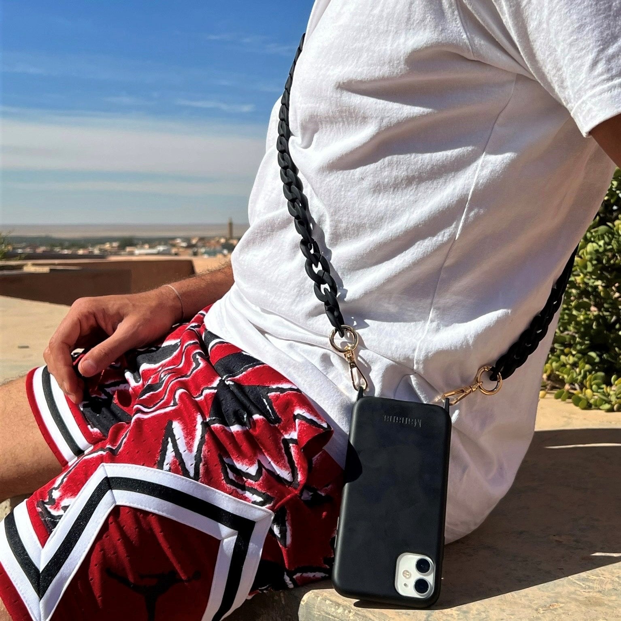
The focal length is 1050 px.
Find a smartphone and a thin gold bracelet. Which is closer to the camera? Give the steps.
Smartphone: at (394, 503), depth ≈ 81.8 cm
Thin gold bracelet: at (179, 300), depth ≈ 106.6 cm
Depths: 81.8 < 106.6
Answer: smartphone
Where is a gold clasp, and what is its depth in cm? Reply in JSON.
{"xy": [350, 357], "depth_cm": 83.4}
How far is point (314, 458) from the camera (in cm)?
83.4
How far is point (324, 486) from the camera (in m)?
0.836
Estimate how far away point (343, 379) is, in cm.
85.1
